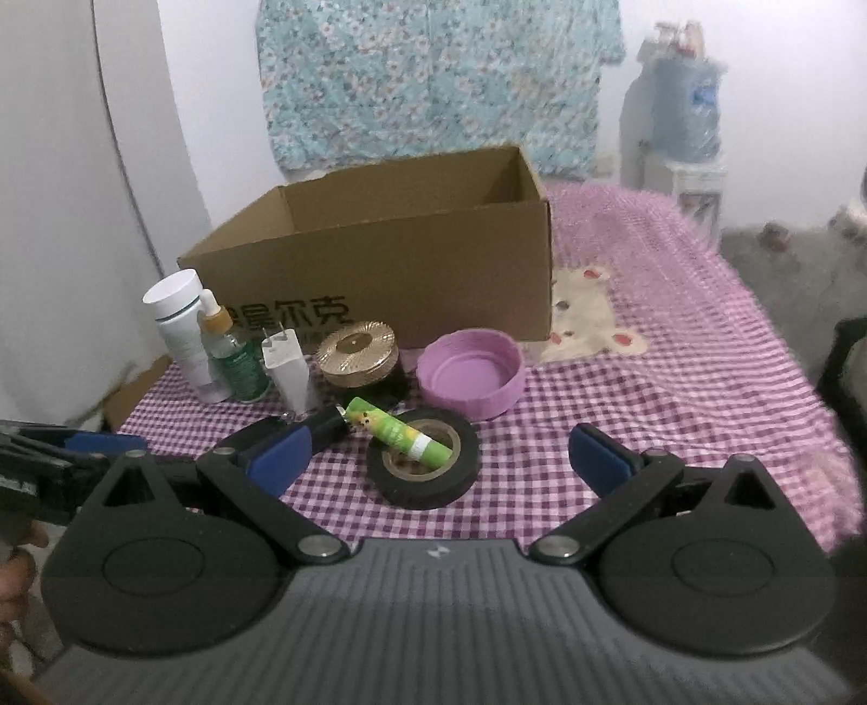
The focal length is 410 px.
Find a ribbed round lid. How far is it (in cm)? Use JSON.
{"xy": [356, 356], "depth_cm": 28.4}
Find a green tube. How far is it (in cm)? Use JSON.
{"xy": [389, 429], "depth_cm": 23.0}
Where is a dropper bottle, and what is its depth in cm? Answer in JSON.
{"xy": [227, 344], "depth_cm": 29.6}
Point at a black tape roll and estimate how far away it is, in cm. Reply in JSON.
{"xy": [411, 486], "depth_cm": 22.5}
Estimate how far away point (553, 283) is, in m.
0.416
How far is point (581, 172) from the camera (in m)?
1.449
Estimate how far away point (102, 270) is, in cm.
89.7
